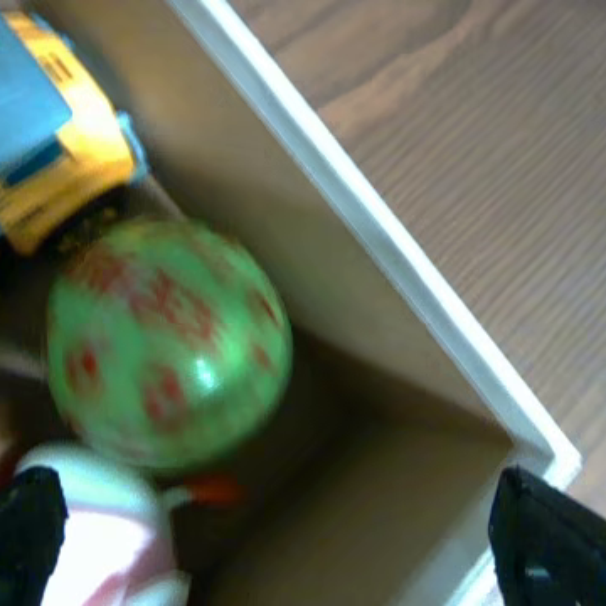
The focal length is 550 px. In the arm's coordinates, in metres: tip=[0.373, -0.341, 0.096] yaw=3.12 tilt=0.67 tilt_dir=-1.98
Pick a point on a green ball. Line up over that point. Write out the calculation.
Green ball: at (169, 327)
Spot straight below the gripper: (215, 466)
Offset right in the image ≈ -0.014 m
Offset up in the image ≈ 0.032 m
Image right, in the arm's axes = (cos(yaw), sin(yaw)) = (cos(3.12), sin(3.12)) = (-1.000, 0.022)
Image up, in the arm's axes = (-sin(yaw), cos(yaw)) = (-0.022, -1.000)
Move = offset right × image right + offset up × image up = -0.014 × (-1.000, 0.022) + 0.032 × (-0.022, -1.000) = (0.013, -0.032) m
Target = tip + move = (0.373, -0.341) + (0.013, -0.032) = (0.386, -0.373) m
Length of the move = √(0.013² + (-0.032)²) = 0.035 m
Lined up before moving (within 0.02 m)? 0.035 ≥ 0.02, so no
